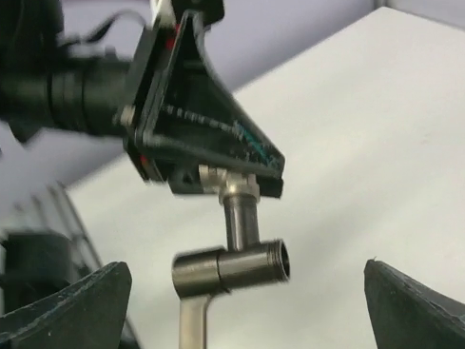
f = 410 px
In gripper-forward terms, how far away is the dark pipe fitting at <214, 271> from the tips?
~1.7 in.
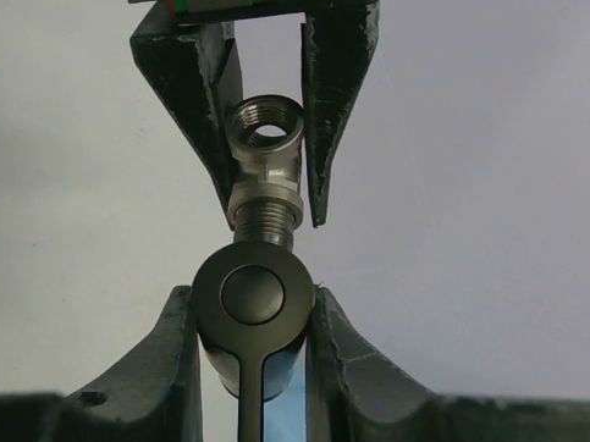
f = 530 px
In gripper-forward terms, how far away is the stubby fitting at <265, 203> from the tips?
~1.3 in.
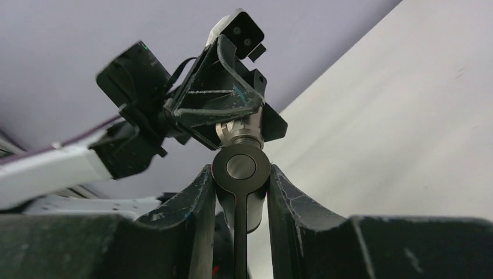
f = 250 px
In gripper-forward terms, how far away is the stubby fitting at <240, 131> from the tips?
~1.3 in.
